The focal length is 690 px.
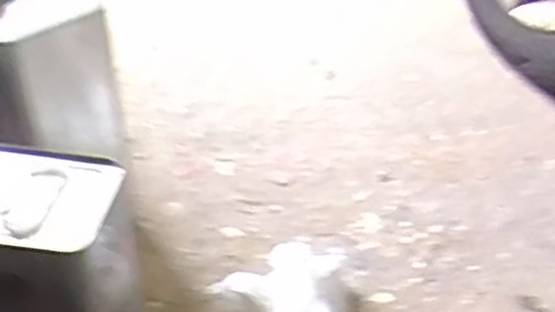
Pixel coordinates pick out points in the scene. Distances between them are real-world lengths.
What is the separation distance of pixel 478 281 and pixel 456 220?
0.322 ft

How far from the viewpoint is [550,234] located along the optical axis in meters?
0.869

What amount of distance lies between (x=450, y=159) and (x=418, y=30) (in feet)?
0.944

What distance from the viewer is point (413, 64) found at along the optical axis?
1.104 m

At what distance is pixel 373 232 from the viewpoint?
0.860 metres

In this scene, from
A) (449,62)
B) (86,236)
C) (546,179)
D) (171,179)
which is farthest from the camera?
(449,62)

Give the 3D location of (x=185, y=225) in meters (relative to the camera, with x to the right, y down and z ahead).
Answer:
(-0.112, 0.085, 0.836)

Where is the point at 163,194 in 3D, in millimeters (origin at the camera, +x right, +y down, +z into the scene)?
(-141, 49, 853)

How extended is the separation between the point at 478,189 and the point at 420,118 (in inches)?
6.04

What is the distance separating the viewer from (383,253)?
2.742ft

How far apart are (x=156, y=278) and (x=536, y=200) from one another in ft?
1.701

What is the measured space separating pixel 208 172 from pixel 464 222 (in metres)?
0.338

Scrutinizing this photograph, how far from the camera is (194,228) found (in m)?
0.839

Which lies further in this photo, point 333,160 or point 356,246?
point 333,160

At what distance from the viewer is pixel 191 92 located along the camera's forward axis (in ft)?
5.445

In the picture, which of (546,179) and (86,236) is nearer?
(86,236)

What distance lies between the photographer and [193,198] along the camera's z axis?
0.864 metres

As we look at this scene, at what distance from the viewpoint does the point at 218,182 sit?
0.894m

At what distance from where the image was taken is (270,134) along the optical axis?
99.8cm

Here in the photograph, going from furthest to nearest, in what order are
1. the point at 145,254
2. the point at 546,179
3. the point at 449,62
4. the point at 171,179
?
the point at 449,62, the point at 546,179, the point at 171,179, the point at 145,254

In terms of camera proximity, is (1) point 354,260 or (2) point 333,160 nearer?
(1) point 354,260

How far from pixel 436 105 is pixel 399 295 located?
376mm

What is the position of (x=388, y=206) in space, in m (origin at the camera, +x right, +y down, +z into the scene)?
(0.144, 0.066, 0.889)
